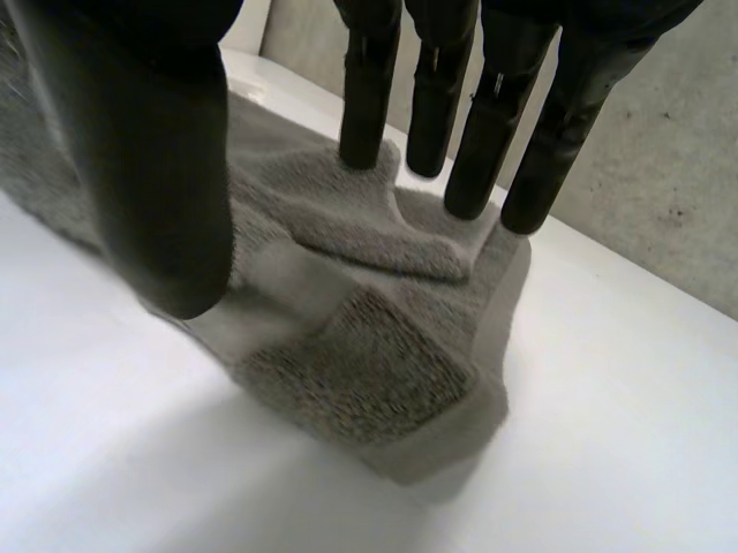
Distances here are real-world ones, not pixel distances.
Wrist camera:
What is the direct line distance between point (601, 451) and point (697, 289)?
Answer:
43.3 centimetres
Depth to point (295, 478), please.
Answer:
15.6 centimetres
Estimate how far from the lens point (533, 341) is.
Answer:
30.1 centimetres
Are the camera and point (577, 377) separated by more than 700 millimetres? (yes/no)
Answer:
no
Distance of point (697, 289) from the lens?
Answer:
54.6 centimetres
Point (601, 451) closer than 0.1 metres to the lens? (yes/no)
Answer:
no
